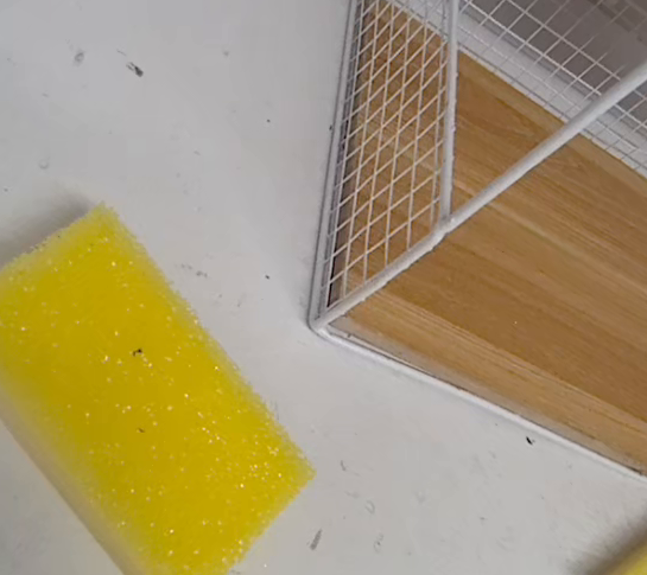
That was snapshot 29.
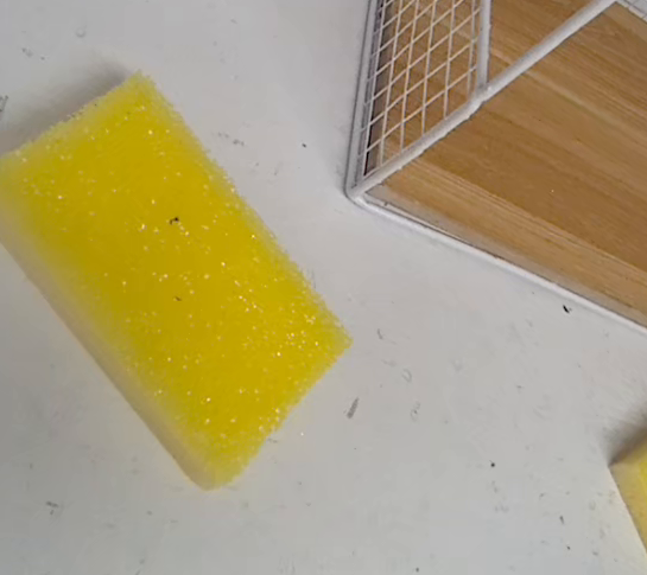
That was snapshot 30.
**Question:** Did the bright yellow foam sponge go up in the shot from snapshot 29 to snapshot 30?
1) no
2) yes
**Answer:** 2

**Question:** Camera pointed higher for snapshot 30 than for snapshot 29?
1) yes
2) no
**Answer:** 2

